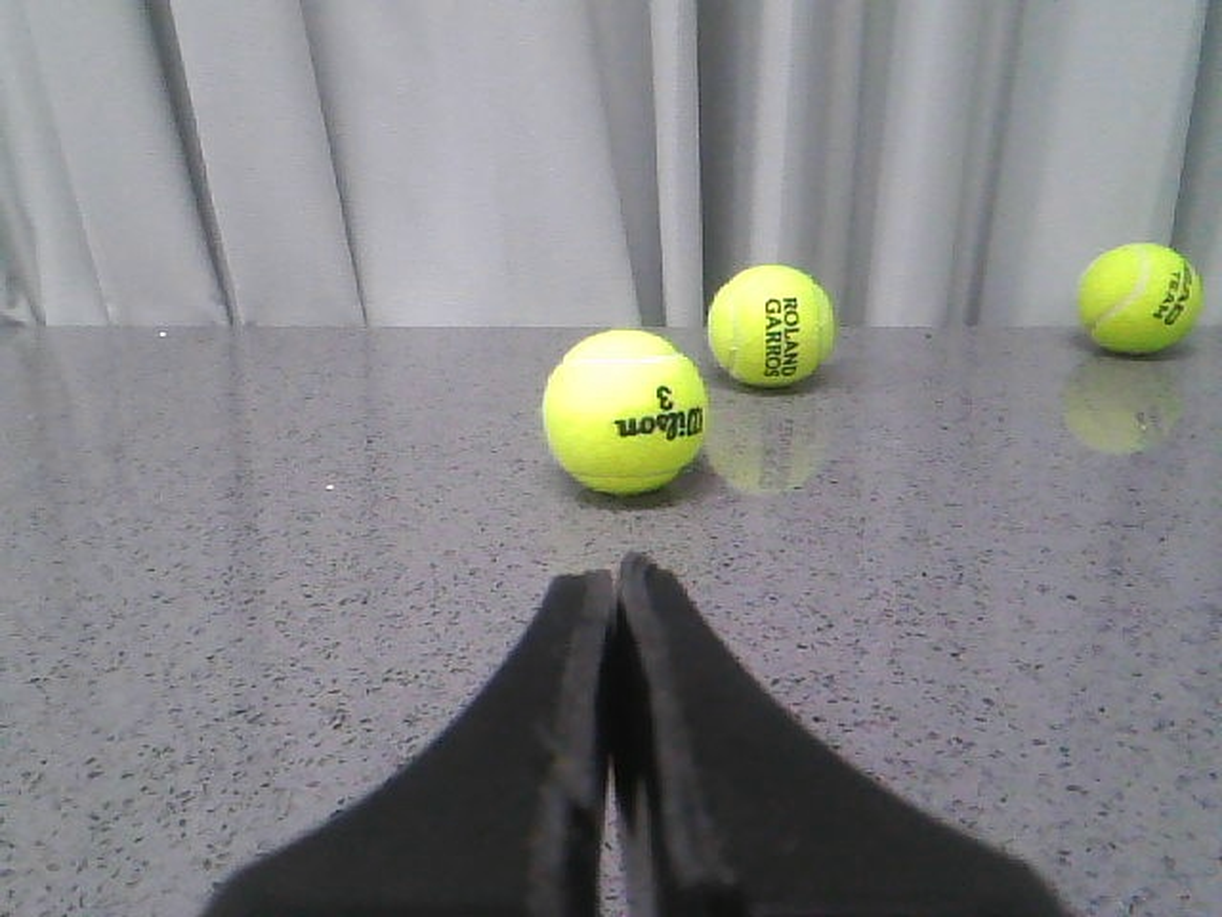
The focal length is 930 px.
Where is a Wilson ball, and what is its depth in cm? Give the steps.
Position in the image: (625, 413)
Opposite edges: (626, 329), (626, 495)
Apparent size = 495 - 329 = 166 px
Real size ~ 6.8 cm
Distance from the camera = focal length * real size / apparent size = 930 * 6.8 / 166 = 38.1 cm
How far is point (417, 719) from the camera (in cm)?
26.2
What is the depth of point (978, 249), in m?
0.66
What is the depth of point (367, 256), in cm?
66.3
